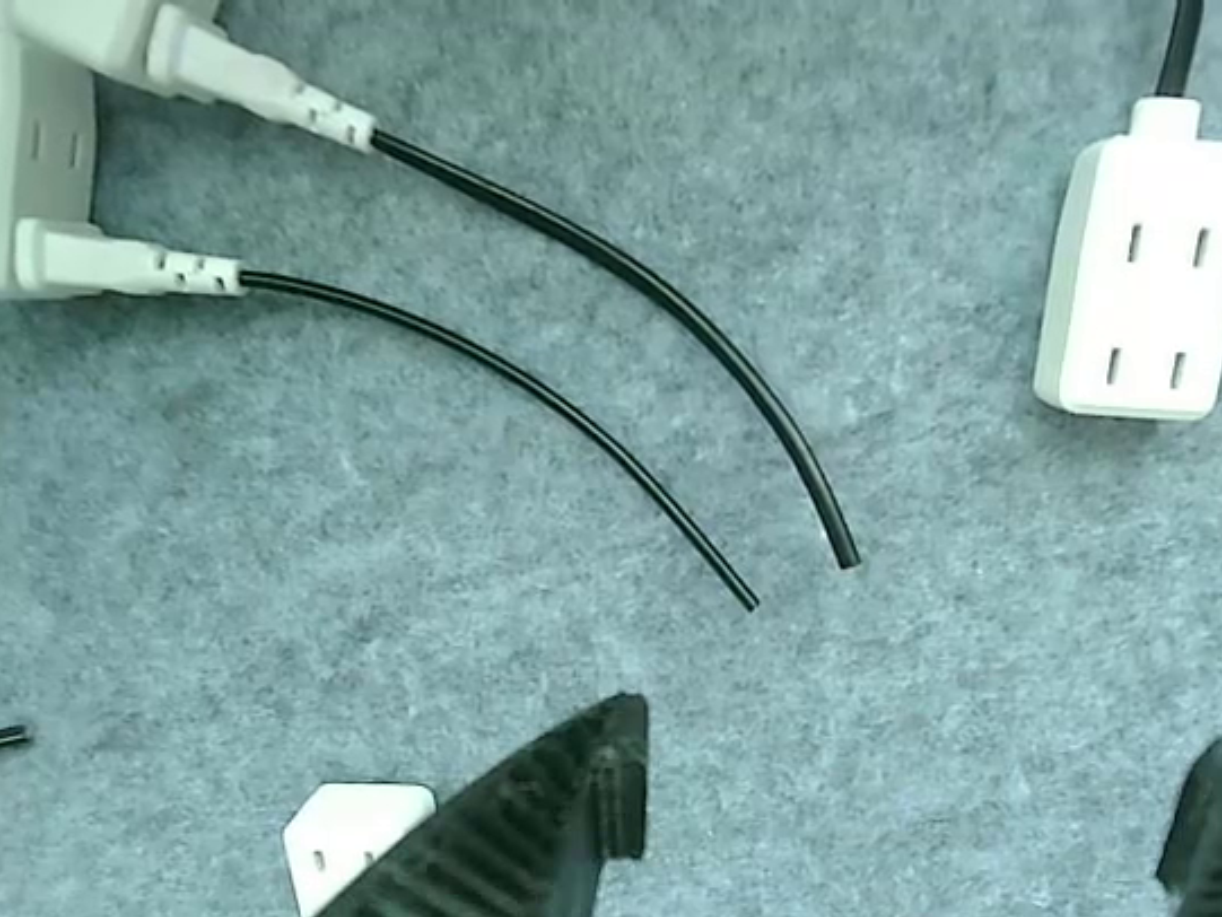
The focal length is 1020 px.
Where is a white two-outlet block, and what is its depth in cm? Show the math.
Location: (1153, 242)
Edges: (1119, 416), (1178, 101)
Size in the image = sqrt((1178 - 1119)^2 + (416 - 101)^2) = 320 px
Actual size ≈ 5.7 cm
Distance = focal length * actual size / size in the image = 1020 * 5.7 / 320 = 18.2 cm
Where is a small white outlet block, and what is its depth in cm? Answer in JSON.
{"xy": [348, 825], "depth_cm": 23.4}
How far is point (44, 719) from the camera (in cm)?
25.0
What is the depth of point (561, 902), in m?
0.094
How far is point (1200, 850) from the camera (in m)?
0.098
